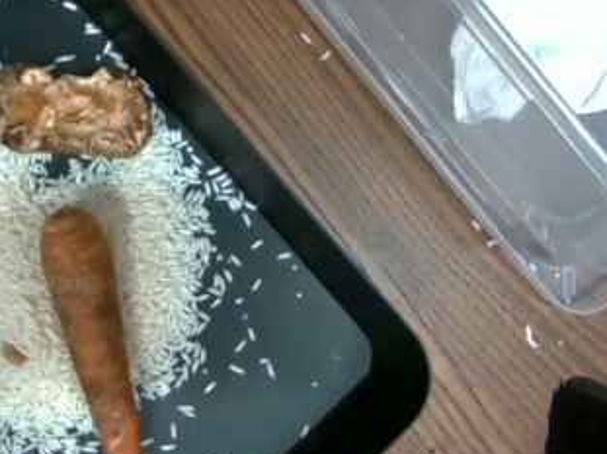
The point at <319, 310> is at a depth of twenty-nine centimetres.
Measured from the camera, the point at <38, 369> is twenty-six centimetres away.
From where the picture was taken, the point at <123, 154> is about twenty-five centimetres away.
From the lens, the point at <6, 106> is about twenty-four centimetres away.
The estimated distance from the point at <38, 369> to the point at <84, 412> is three centimetres.
